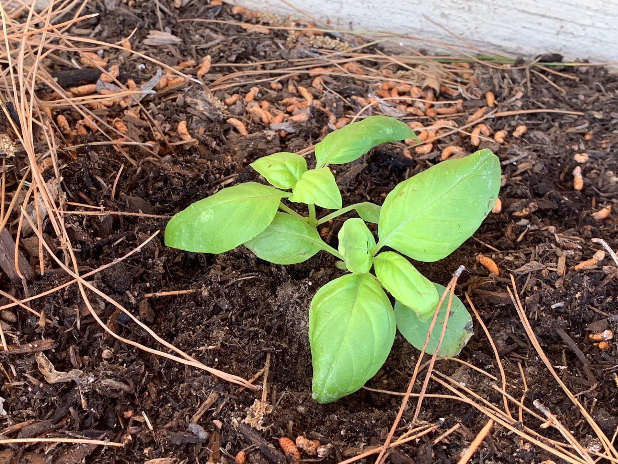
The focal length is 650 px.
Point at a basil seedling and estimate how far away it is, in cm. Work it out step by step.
Location: (358, 291)
Endpoints: (175, 214), (451, 252)
Size in the image = √((451 - 175)² + (252 - 214)²) = 279 px
Physical size ≈ 11.4 cm
Depth = focal length · physical size / size in the image = 650 · 11.4 / 279 = 26.6 cm
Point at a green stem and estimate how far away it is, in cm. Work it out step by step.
Location: (336, 213)
Endpoints: (318, 222), (359, 203)
Size in the image = √((359 - 318)² + (222 - 203)²) = 45 px
Physical size ≈ 2.1 cm
Depth = focal length · physical size / size in the image = 650 · 2.1 / 45 = 30.3 cm
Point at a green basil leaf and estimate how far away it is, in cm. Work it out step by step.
Location: (348, 334)
Endpoints: (332, 400), (363, 274)
Size in the image = √((363 - 332)² + (400 - 274)²) = 130 px
Physical size ≈ 5.1 cm
Depth = focal length · physical size / size in the image = 650 · 5.1 / 130 = 25.5 cm
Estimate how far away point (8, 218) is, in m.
0.287
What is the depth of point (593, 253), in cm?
31.4
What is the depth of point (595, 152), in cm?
37.1
